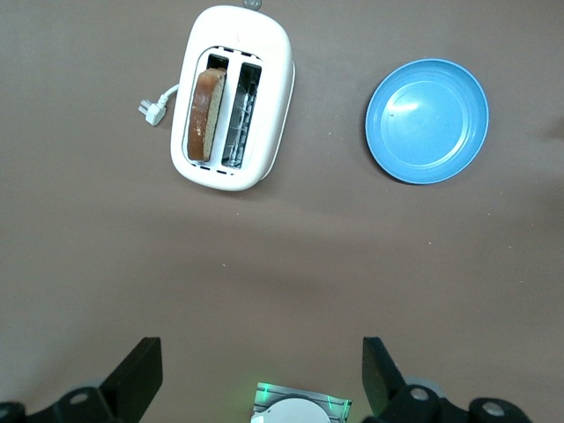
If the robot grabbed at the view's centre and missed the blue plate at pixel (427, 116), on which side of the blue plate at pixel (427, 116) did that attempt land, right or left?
left
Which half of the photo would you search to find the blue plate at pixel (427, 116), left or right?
right
